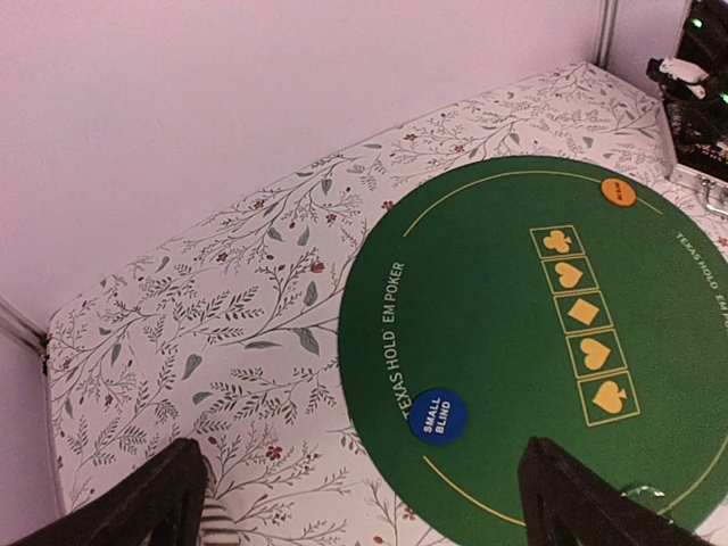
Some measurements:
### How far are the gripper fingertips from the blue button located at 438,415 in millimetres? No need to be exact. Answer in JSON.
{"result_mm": 230}

